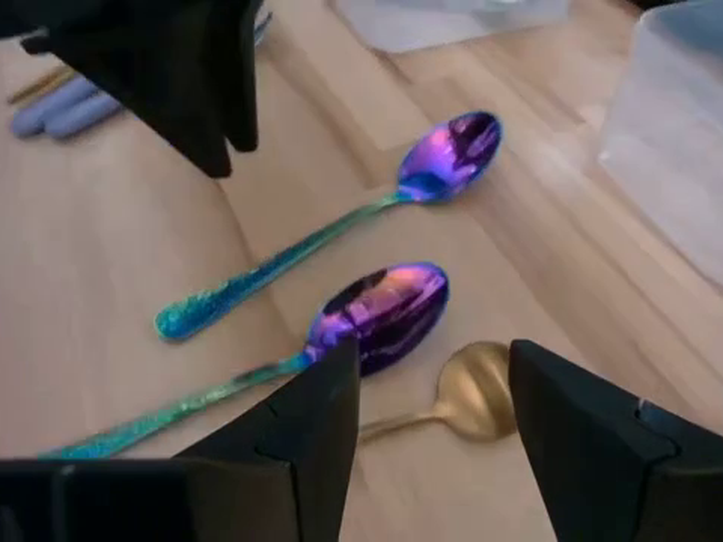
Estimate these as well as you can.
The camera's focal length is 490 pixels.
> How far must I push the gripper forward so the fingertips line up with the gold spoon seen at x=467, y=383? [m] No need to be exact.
approx. 0.07 m
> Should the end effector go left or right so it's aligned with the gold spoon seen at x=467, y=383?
right
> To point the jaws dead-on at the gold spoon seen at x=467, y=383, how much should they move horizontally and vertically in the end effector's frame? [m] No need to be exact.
right 0.02 m, then down 0.05 m
